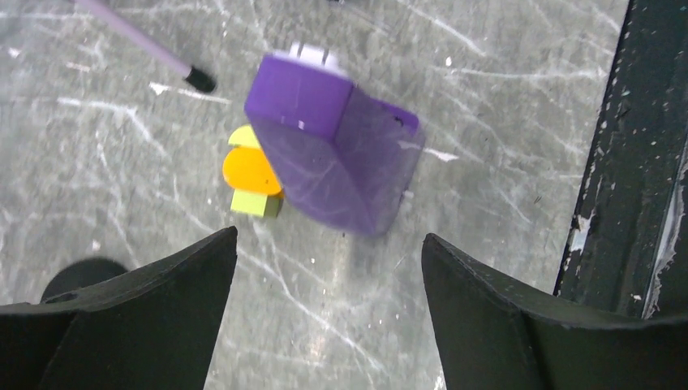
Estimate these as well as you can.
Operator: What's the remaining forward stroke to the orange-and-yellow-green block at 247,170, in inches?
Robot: 5.2 inches forward.
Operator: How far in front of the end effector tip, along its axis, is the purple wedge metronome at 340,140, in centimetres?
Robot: Estimated 2.4 centimetres.
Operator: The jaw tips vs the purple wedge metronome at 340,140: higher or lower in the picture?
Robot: In the picture, the jaw tips appear lower than the purple wedge metronome at 340,140.
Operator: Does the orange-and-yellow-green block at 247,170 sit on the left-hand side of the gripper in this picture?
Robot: yes
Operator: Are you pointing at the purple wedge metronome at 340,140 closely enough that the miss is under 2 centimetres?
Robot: no
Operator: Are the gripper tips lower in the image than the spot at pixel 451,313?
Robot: No.
